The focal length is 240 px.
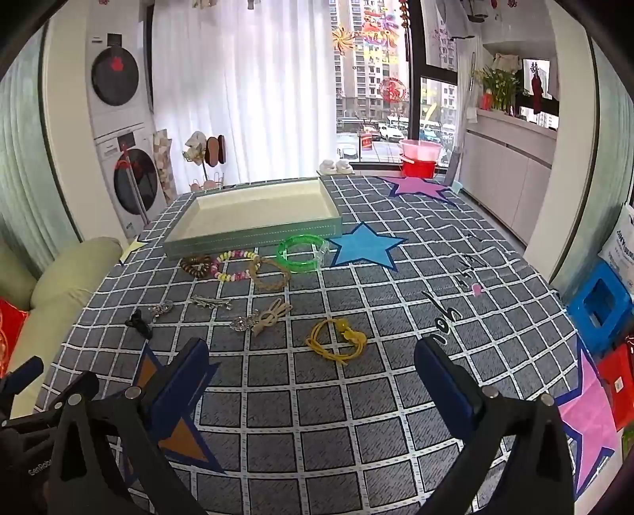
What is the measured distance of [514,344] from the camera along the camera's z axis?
19.3 cm

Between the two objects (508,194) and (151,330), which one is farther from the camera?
(508,194)

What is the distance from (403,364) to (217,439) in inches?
6.98

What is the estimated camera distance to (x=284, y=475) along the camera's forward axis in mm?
132

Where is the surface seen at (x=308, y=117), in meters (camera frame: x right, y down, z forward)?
(-0.018, -1.208, 1.649)

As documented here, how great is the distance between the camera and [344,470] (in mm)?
133

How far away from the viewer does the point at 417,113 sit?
5.595ft

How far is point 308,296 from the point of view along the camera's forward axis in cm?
28.1

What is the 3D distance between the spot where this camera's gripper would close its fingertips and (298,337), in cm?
11.1

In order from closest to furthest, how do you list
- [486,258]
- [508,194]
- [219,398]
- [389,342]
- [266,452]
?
[266,452]
[219,398]
[389,342]
[486,258]
[508,194]

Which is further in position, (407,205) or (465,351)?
(407,205)

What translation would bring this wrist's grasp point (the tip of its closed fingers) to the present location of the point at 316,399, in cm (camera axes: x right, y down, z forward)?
(0.4, 7.1, 5.4)

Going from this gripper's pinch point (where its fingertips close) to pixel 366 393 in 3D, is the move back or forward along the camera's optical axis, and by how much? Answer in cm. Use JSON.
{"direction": "forward", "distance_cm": 5.5}

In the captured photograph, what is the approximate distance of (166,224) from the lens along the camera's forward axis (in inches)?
18.62

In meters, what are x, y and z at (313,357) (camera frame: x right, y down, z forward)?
(0.003, 0.080, 0.217)

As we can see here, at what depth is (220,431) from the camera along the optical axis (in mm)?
160

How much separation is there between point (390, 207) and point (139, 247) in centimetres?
51.6

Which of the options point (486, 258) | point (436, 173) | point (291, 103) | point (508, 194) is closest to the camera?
point (486, 258)

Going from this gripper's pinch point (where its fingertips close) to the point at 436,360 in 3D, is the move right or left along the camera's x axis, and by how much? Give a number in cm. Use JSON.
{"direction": "right", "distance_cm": 4.8}

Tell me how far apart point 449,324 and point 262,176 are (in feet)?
6.62

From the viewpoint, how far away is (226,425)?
6.47 inches

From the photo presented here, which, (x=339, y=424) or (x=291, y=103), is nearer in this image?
(x=339, y=424)

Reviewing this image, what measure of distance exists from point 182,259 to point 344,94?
2033 millimetres

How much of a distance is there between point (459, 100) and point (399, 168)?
950 millimetres

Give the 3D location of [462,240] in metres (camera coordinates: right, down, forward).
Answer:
(0.258, -0.051, 0.355)

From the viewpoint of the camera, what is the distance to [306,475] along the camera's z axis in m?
0.13

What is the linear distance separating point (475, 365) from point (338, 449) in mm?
153
